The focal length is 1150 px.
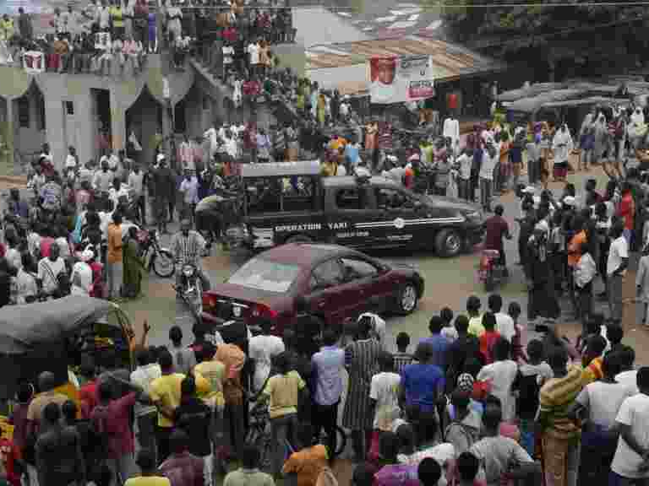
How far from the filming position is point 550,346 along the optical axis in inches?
437

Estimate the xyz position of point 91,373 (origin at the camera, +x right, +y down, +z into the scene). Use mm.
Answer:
(-2304, 1293, 11340)

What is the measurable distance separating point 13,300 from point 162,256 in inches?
181

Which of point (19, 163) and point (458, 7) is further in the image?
point (458, 7)

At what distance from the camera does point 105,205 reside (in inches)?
777

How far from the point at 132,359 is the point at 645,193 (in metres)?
10.1

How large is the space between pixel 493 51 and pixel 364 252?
26.0 meters

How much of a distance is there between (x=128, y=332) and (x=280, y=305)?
7.97 feet

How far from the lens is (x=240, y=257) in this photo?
21302mm

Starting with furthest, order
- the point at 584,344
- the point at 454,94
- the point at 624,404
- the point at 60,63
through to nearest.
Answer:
the point at 454,94
the point at 60,63
the point at 584,344
the point at 624,404

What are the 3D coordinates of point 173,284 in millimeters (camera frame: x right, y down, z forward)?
(-2542, 705, 19360)

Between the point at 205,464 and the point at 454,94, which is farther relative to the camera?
the point at 454,94

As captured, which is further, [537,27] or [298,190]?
[537,27]

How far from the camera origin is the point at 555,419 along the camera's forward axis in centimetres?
1001

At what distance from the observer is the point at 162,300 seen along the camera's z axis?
18.7 meters

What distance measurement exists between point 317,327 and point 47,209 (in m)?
10.3

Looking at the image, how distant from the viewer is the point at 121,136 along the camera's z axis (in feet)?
101

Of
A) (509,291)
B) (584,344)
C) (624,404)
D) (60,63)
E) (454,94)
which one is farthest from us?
(454,94)

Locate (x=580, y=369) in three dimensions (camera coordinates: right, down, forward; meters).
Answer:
(2.28, 1.13, 10.36)

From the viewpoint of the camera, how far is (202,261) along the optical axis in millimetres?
21090

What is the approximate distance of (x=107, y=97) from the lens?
106 feet

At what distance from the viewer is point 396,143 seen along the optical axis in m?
28.3

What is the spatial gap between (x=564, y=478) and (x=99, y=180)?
14.7 meters
